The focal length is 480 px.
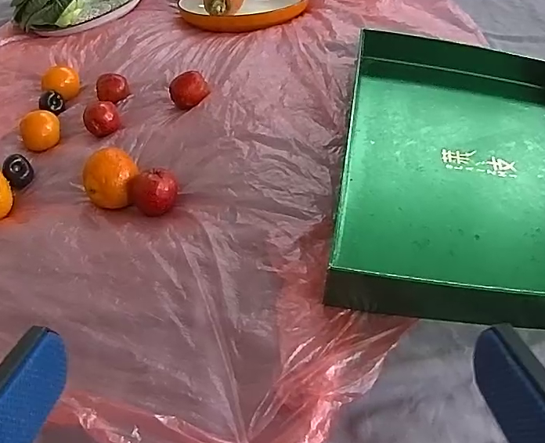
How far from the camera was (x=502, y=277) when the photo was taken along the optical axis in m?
0.278

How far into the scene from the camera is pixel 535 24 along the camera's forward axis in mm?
556

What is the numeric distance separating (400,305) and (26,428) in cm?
20.7

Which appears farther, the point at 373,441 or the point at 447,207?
the point at 447,207

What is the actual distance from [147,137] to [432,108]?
24.6 cm

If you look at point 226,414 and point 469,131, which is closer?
point 226,414

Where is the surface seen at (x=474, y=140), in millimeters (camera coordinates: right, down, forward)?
(168, -65, 371)

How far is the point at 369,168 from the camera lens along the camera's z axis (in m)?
0.345

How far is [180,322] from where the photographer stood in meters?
0.261

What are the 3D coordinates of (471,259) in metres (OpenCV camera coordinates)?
(0.126, 0.025, 0.289)

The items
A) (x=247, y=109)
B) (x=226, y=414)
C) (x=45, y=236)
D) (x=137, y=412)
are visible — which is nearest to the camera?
(x=137, y=412)

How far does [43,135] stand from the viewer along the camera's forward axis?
380 mm

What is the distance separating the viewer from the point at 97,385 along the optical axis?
0.770ft

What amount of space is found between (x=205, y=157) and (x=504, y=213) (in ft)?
0.729

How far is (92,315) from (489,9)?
24.82 inches

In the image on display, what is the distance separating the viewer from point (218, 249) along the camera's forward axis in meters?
0.294

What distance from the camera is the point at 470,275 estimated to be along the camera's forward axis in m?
0.280

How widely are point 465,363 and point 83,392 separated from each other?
7.98 inches

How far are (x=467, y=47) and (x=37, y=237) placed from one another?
16.45 inches

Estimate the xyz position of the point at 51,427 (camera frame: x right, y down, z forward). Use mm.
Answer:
(-114, 109, 215)

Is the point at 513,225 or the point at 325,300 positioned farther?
the point at 513,225

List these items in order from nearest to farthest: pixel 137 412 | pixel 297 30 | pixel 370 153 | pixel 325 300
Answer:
1. pixel 137 412
2. pixel 325 300
3. pixel 370 153
4. pixel 297 30

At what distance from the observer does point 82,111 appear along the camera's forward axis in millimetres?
424
